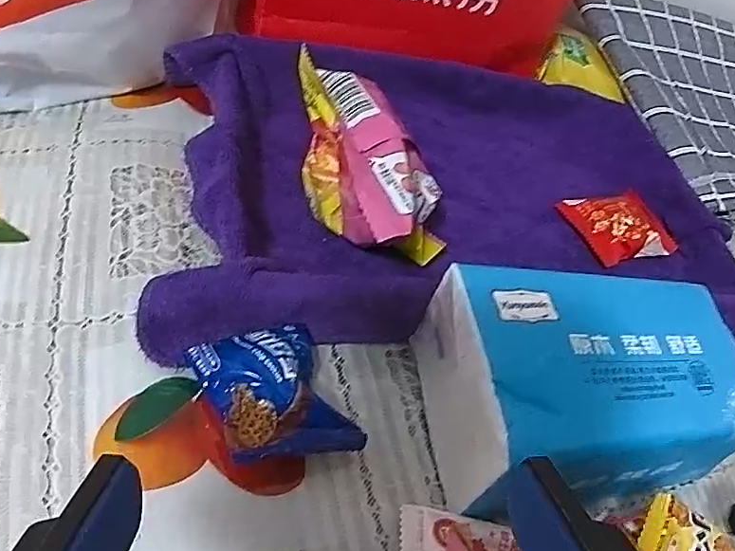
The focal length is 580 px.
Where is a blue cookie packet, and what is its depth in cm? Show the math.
Pixel: (258, 377)
Opposite edges: (245, 333), (302, 453)
Span in pixels = sqrt((302 - 245)^2 + (453 - 333)^2) = 133 px
Physical span: about 5.3 cm
Distance = focal length * physical span / span in pixels = 580 * 5.3 / 133 = 23.1 cm
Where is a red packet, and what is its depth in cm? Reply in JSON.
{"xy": [616, 228], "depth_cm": 33.0}
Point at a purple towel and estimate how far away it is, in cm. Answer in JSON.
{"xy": [511, 146], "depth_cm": 38.8}
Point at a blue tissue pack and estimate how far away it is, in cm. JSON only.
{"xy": [621, 381], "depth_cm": 20.3}
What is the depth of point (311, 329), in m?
0.248
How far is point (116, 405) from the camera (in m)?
0.220
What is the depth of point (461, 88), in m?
0.388
